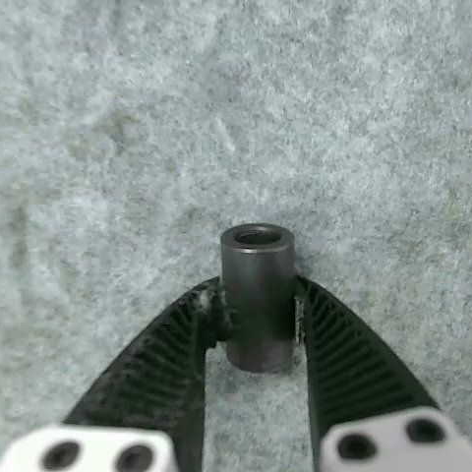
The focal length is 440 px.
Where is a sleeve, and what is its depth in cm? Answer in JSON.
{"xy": [259, 270], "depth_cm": 10.6}
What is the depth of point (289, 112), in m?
0.12
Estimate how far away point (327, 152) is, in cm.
12.7
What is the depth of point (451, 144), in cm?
13.5
